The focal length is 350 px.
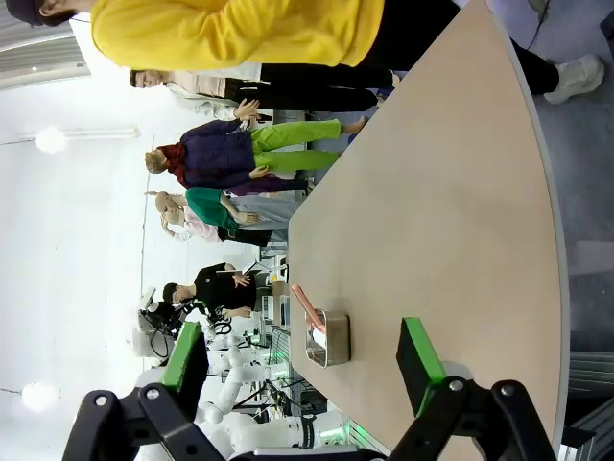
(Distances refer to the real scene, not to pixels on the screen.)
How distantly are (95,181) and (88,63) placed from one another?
6.193ft

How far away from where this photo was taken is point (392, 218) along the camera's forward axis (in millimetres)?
552

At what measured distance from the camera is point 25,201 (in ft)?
13.176

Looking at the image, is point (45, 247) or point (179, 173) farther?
point (45, 247)

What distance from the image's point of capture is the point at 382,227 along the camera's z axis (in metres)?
0.586

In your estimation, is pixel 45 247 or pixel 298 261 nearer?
pixel 298 261

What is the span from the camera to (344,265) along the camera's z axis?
2.502 feet

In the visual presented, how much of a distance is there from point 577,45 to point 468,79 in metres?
1.034

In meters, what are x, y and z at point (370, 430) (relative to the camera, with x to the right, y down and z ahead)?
(0.119, 0.365, 0.578)

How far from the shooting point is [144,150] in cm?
491.6

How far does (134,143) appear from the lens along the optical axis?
4.876m

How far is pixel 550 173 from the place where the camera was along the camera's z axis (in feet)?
0.840

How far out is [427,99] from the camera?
445mm

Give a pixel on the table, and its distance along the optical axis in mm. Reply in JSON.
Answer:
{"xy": [432, 212], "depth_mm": 442}

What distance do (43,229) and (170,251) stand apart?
2.050 meters

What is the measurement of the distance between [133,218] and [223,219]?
2.836 metres

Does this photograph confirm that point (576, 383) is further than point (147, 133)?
No

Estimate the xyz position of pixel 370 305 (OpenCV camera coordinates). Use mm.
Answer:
(116, 127, 624)
